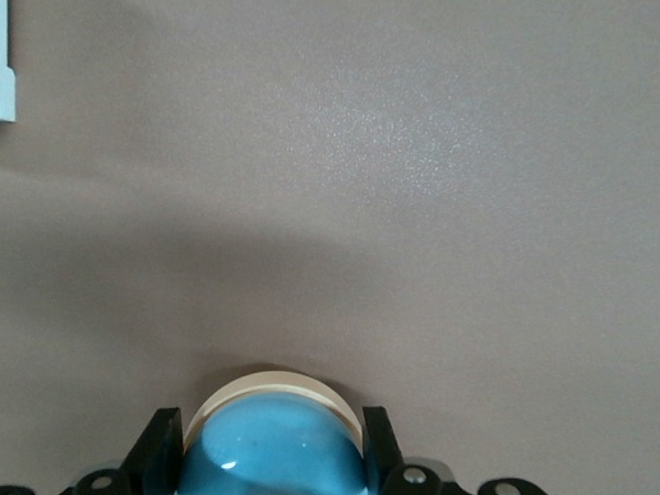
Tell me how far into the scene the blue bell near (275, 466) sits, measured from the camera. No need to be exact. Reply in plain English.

It's 130 mm away.

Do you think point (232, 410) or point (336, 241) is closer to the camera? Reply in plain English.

Point (232, 410) is nearer.

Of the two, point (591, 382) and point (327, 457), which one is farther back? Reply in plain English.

It would be point (591, 382).

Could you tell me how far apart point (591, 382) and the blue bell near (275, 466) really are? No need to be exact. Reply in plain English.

I'd say 129 mm.

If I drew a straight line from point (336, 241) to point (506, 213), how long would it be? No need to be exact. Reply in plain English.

62 mm

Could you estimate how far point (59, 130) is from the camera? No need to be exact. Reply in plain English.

Maybe 160 mm.

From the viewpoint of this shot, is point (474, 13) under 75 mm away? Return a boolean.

False

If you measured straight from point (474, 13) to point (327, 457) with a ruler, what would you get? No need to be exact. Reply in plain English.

My estimate is 151 mm.

